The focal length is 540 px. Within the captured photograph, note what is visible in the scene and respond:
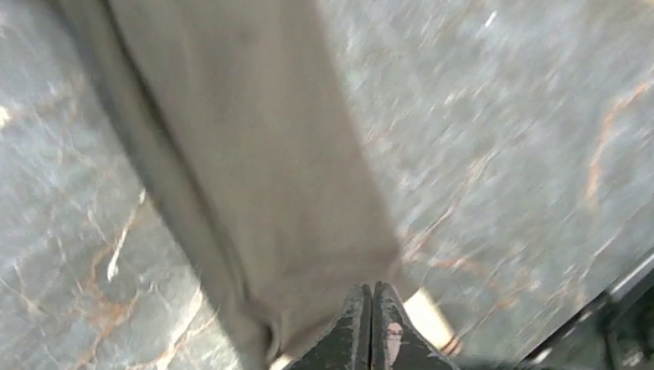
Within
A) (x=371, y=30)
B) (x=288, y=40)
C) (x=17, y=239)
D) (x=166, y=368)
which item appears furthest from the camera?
(x=371, y=30)

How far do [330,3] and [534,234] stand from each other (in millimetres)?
178

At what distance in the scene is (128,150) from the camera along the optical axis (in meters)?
0.20

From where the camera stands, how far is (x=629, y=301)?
357 millimetres

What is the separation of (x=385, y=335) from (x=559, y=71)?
0.28 m

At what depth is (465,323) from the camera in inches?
11.13

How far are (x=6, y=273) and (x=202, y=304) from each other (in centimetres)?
6.6

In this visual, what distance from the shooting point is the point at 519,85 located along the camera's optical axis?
0.31 m

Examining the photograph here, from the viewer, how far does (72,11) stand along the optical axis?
19.4 cm

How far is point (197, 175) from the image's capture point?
21.2 centimetres

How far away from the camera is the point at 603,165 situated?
1.149 ft

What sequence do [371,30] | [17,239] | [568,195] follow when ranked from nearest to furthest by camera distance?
[17,239] → [371,30] → [568,195]

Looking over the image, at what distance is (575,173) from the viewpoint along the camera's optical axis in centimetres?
33.4

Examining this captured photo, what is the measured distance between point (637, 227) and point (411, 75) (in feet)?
0.75

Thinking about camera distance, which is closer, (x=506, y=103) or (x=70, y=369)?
(x=70, y=369)

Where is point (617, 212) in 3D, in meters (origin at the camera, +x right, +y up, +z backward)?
(0.205, -0.019, -0.359)

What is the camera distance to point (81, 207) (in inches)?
7.59

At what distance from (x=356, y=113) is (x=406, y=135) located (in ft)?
0.10

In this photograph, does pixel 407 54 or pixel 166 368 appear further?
pixel 407 54

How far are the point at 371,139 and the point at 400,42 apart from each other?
51 millimetres

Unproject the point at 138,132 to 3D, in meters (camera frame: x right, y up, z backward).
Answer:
(-0.067, 0.019, -0.203)

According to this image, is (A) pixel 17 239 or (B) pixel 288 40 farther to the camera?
(B) pixel 288 40

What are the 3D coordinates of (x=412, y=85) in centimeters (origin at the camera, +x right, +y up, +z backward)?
(4.3, 4.9, -26.7)
